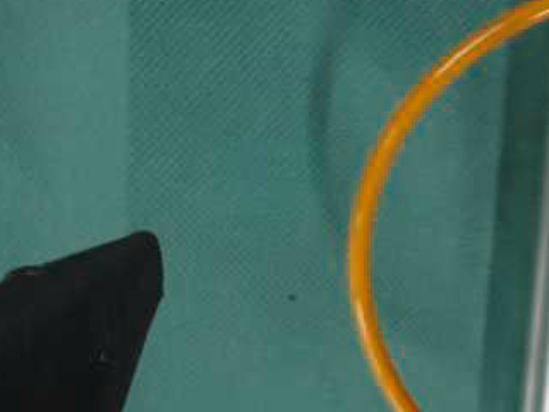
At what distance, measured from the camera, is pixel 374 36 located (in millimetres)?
241

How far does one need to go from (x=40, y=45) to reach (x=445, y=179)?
0.094 meters

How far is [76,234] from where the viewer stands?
0.262 m

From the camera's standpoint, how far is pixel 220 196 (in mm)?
256

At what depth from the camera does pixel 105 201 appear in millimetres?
259

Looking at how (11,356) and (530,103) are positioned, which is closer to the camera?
(11,356)

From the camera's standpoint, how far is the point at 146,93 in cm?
24.9

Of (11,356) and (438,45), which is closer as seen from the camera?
(11,356)

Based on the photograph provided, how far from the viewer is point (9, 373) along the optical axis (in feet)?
0.336

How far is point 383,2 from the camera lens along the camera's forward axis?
238 millimetres

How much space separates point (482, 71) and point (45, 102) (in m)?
0.097

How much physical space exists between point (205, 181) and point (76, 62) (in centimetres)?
3.8

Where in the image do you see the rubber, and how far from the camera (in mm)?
(390, 150), 230 mm

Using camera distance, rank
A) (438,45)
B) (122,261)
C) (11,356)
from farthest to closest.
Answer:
(438,45)
(122,261)
(11,356)

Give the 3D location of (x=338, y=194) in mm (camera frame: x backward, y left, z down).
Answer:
(-253, -15, -3)

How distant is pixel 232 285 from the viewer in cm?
26.3

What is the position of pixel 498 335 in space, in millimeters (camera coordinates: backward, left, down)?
(-261, -53, 31)

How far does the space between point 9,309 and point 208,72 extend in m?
0.140
